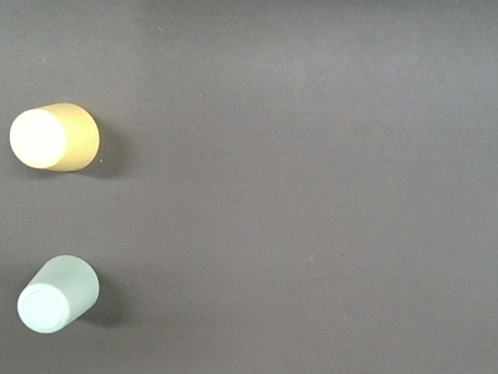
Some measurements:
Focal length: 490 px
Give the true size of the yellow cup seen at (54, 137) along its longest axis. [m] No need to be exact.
About 0.10 m.

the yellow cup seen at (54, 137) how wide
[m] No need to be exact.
About 0.07 m, judging by the image.

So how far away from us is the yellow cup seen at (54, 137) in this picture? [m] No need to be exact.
0.47 m from the camera.

